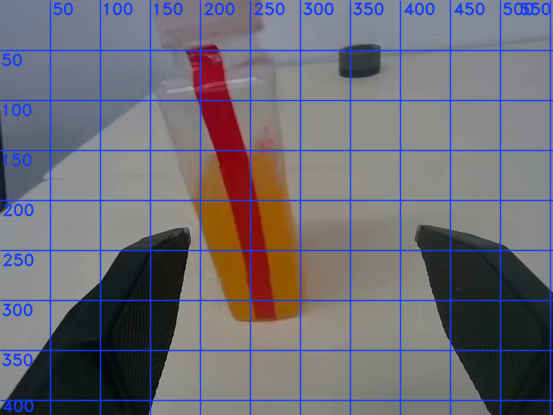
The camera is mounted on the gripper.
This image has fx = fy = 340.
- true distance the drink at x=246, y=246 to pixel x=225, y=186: 31 millimetres
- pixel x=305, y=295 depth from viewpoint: 183 millimetres
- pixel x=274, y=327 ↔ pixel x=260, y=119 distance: 102 millimetres
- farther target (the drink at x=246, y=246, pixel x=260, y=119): The drink at x=246, y=246
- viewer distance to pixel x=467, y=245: 78 millimetres
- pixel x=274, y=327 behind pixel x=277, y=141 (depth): 37 millimetres
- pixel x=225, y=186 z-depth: 138 millimetres
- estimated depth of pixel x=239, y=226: 147 millimetres
